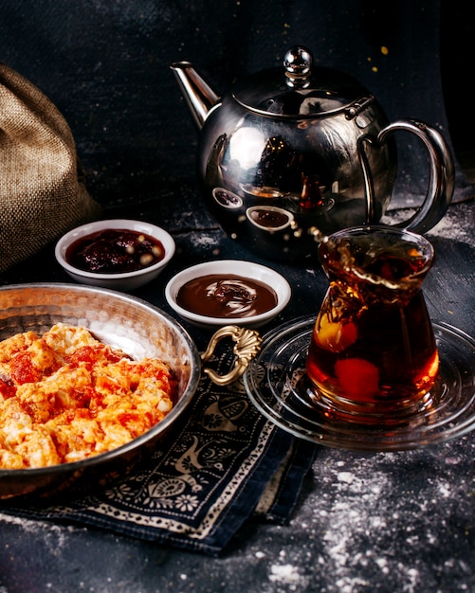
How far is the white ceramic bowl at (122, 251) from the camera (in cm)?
78.3
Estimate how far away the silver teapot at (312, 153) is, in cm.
76.0
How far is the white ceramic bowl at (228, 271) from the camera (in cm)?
75.3
